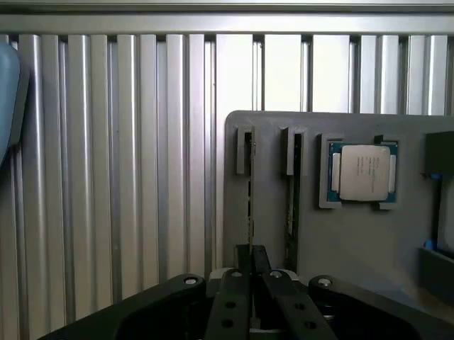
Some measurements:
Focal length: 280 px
How wide does the hand have to open to take the square silver processor chip @ [364, 163]? Measure in centimeters.
3.7
